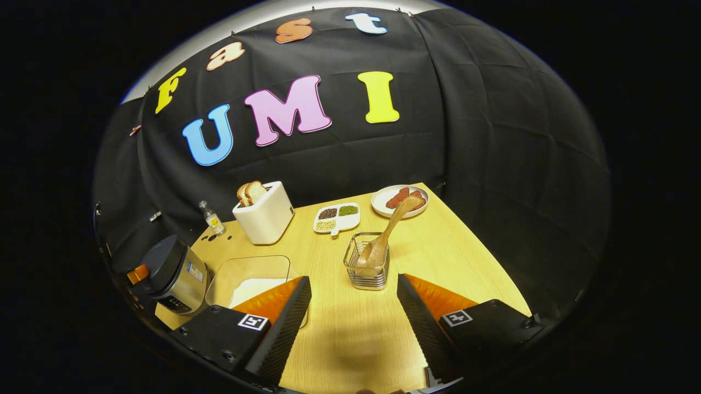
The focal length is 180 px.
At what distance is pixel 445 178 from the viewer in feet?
3.095

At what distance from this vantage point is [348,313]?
286 millimetres

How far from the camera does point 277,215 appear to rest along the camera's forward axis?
1.917 feet

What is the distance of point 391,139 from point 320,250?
2.144ft

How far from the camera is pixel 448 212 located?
1.701 ft

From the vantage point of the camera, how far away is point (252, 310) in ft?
0.245

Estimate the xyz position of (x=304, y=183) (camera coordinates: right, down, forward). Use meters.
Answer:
(-0.220, -0.101, 0.823)

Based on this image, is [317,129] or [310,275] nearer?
[310,275]

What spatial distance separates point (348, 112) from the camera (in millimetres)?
693

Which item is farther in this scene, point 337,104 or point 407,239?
point 337,104

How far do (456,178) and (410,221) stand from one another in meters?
0.584

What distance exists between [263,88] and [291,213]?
65.6cm

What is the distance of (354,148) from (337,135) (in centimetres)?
10.4

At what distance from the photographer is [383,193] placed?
0.692 m

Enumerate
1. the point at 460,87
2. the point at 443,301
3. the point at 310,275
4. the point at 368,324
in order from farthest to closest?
the point at 460,87 → the point at 310,275 → the point at 368,324 → the point at 443,301

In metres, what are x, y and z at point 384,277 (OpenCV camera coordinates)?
(0.066, 0.170, 0.315)

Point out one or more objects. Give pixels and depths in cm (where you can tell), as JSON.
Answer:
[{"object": "small bottle", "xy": [211, 218], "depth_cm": 63.5}, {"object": "wire chopstick holder", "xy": [367, 268]}, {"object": "white toaster", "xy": [265, 213], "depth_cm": 51.9}, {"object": "wooden spoon", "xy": [390, 224]}, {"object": "cooker", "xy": [172, 273]}]

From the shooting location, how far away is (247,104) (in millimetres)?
578
